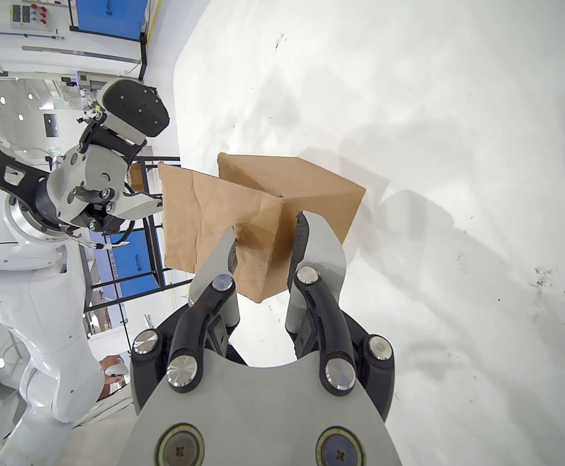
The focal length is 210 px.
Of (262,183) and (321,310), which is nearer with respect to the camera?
(321,310)

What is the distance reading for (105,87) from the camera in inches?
6.72

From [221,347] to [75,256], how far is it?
0.316 m

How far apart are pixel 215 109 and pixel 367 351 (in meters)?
0.358

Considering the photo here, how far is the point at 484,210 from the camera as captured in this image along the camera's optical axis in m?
0.098

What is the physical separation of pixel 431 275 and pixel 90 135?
0.283 m

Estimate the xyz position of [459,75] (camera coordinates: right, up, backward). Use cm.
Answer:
(9.9, 7.8, -9.6)

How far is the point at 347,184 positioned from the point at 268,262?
3.27 inches

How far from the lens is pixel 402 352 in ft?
0.474

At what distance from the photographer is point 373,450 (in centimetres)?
4.8

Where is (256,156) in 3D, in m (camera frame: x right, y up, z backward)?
(-0.010, 0.054, -0.163)

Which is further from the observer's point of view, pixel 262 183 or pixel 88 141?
pixel 88 141

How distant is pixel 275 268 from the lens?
126 millimetres

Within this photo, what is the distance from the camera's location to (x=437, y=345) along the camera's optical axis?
0.408 feet

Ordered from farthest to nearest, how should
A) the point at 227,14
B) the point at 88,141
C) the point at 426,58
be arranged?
the point at 227,14 > the point at 88,141 > the point at 426,58

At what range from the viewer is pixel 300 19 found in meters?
0.171

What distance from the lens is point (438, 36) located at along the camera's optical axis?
0.327 feet

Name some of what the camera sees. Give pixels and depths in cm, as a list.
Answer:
- carton (309, 189): 12.4 cm
